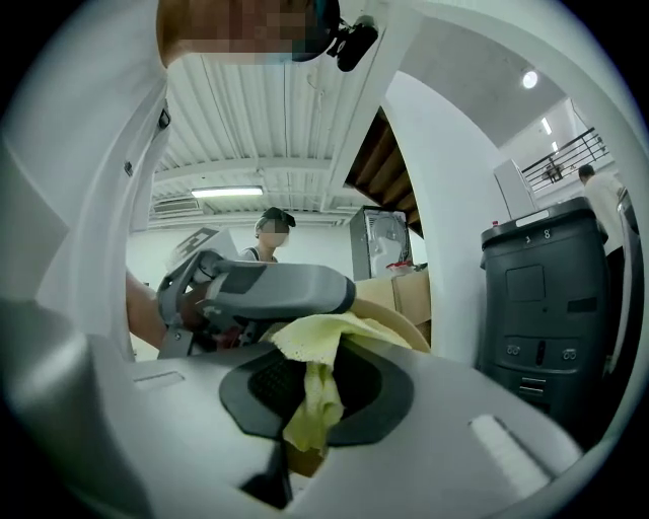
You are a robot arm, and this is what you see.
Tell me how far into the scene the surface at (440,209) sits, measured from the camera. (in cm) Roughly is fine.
68 cm

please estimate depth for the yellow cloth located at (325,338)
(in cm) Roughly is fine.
8 cm

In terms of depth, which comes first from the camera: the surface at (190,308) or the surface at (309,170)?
the surface at (190,308)

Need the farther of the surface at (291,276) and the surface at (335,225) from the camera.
the surface at (335,225)

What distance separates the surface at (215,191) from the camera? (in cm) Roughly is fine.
228 cm

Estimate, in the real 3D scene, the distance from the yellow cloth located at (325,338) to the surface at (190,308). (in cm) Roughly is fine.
11 cm

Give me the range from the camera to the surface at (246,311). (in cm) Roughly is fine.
8 cm

